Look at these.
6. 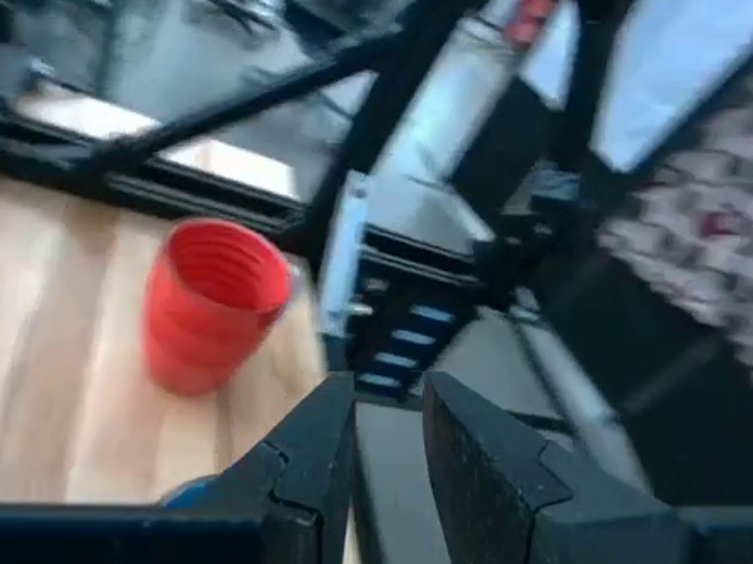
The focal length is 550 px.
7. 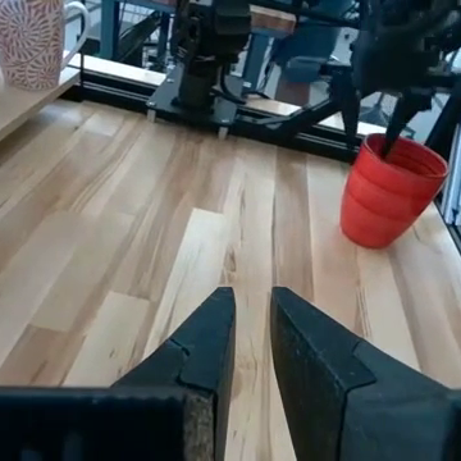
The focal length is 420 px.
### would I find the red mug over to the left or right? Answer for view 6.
left

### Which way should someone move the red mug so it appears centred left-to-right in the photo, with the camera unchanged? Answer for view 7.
left

